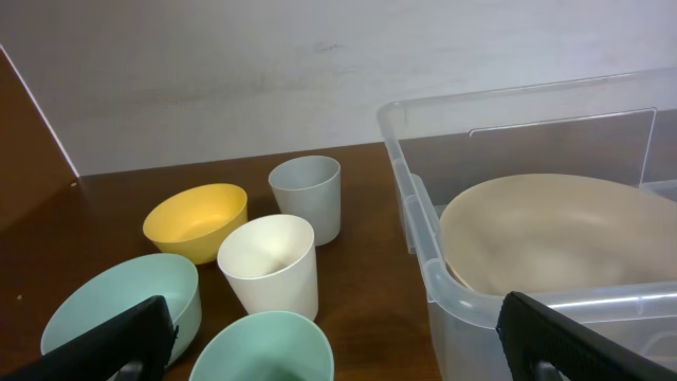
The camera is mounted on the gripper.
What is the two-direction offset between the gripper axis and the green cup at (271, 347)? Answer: 4.2 cm to the left, then 11.1 cm down.
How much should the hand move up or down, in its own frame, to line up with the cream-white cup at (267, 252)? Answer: 11.4 cm down.
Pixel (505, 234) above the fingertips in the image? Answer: Yes.
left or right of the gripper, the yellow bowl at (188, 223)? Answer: Left.
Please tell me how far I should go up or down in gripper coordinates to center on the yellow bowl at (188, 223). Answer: 16.1 cm down.
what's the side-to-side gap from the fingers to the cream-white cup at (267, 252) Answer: 6.5 cm to the left.
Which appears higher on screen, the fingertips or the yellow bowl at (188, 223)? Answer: The yellow bowl at (188, 223).
